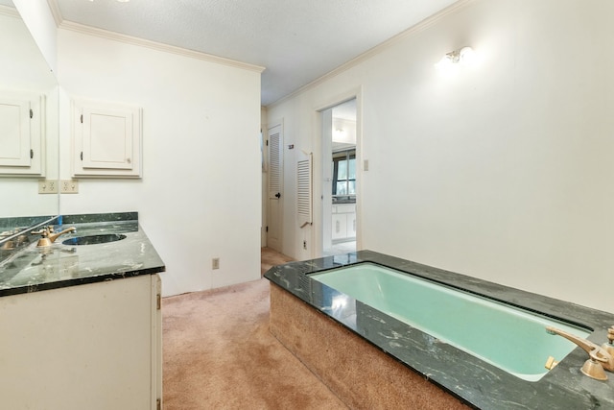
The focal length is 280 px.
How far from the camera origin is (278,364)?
164cm

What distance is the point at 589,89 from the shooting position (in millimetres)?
1511

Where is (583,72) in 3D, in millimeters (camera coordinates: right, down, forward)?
(1506, -720, 1527)

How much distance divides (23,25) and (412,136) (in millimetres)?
2594

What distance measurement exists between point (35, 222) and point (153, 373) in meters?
1.29

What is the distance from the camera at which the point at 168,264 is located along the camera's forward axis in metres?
2.69

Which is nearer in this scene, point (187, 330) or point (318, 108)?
point (187, 330)

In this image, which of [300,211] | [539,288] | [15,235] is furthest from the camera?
[300,211]

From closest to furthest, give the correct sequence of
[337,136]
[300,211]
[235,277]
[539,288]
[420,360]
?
[420,360]
[539,288]
[235,277]
[300,211]
[337,136]

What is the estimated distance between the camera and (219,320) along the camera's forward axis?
222 centimetres

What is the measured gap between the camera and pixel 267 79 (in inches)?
138

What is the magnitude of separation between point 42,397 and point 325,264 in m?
1.62

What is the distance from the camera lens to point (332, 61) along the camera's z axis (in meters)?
3.02

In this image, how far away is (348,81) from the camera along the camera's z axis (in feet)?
10.1

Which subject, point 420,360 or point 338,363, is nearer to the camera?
point 420,360

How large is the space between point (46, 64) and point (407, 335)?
269cm

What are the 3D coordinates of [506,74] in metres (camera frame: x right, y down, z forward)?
(1.30, -0.85, 1.83)

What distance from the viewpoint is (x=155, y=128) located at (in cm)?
260

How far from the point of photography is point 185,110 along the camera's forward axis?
8.95 feet

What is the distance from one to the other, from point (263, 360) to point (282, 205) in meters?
2.81

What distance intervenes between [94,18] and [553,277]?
12.1ft

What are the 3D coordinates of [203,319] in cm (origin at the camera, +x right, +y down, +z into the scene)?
(-82, 91, 224)
